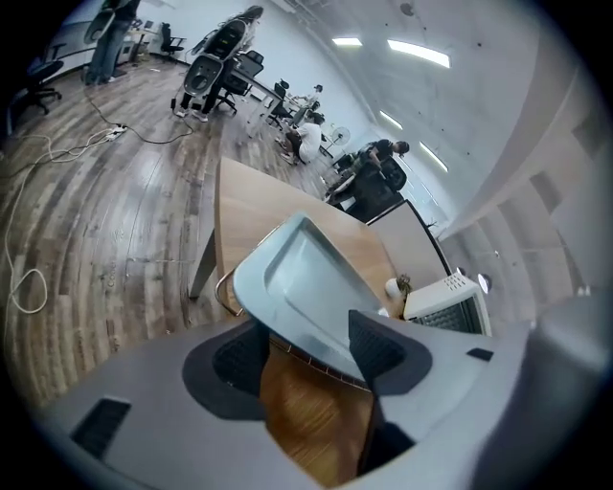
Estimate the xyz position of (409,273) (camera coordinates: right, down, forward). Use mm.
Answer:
(517, 159, 655)

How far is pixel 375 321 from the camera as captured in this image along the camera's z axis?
6.4 cm

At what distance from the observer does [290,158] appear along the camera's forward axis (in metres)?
2.264

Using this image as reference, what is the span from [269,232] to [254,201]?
0.182 ft

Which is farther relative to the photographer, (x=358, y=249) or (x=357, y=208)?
(x=357, y=208)

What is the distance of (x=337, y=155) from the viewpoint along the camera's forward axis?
472.1cm

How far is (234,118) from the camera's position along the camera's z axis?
183.8 cm

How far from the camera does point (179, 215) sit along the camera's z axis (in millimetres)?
775

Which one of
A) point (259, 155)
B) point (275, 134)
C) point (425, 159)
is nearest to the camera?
point (259, 155)

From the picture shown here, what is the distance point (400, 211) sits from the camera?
2.320ft

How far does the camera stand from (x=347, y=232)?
42.1 centimetres

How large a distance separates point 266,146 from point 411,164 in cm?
443.4

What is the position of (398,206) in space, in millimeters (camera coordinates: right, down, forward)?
(496, -203, 716)

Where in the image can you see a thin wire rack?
(223,290)

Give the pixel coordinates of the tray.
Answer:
[306, 286]

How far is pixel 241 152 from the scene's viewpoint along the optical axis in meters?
1.543

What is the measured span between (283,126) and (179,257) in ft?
12.155

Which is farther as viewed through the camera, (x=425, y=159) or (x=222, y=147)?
(x=425, y=159)

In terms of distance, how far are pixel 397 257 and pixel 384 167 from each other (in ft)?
2.921
